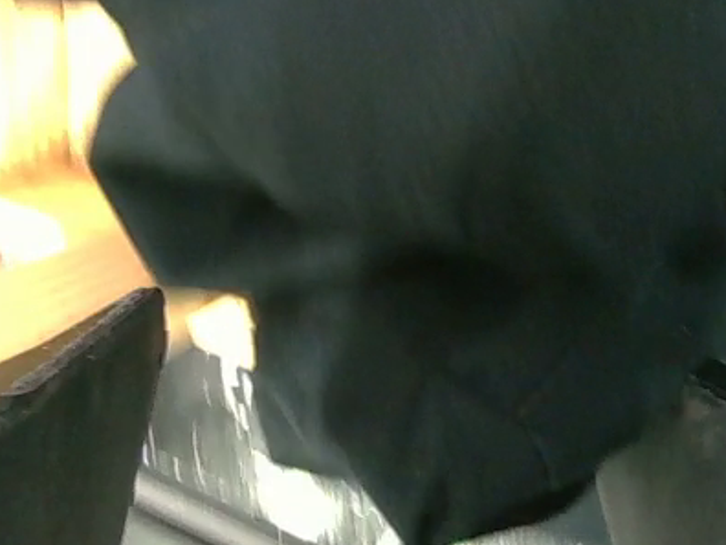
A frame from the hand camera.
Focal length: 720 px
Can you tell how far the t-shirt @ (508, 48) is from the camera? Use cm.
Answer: 11.8 centimeters
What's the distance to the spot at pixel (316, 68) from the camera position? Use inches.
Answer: 5.0 inches
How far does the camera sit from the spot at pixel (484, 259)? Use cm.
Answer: 13.4 centimeters
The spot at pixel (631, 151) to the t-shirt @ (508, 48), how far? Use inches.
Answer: 1.1 inches
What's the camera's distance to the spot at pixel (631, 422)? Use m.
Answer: 0.087 meters
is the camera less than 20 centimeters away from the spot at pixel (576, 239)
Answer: yes
